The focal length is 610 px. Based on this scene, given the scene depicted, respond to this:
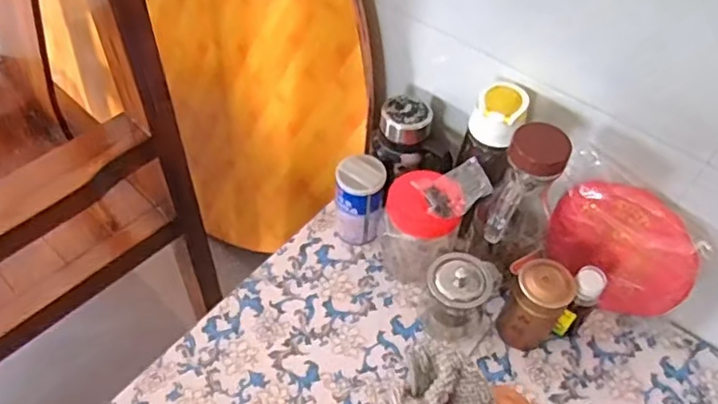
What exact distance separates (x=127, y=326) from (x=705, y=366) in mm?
1153

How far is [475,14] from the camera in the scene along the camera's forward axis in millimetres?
727

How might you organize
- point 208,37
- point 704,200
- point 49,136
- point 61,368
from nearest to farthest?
point 704,200, point 208,37, point 49,136, point 61,368

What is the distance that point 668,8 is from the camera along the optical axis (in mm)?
581

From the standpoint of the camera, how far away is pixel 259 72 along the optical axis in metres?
0.98

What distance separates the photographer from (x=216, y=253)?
137.8 cm

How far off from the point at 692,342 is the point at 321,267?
496 millimetres

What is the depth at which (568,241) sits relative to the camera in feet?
2.57

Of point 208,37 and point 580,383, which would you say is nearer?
point 580,383

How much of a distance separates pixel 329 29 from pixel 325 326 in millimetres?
398

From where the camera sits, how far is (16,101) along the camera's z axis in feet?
3.95

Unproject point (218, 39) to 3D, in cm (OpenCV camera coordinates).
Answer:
(-23.2, -26.9, 100.4)

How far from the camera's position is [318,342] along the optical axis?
767mm

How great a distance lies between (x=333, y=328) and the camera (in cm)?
77.9

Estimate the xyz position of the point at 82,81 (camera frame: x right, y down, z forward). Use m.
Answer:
(-0.671, -0.292, 1.471)

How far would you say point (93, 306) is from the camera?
1335 millimetres

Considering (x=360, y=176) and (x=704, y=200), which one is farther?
(x=360, y=176)

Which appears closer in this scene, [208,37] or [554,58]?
[554,58]

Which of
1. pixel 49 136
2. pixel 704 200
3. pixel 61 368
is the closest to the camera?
pixel 704 200

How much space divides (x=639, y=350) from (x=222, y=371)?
1.726ft

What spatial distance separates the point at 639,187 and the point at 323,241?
1.360 feet

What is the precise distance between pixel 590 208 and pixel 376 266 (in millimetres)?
288

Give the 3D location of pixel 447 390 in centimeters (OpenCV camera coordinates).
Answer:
(4.5, 9.5, 30.7)
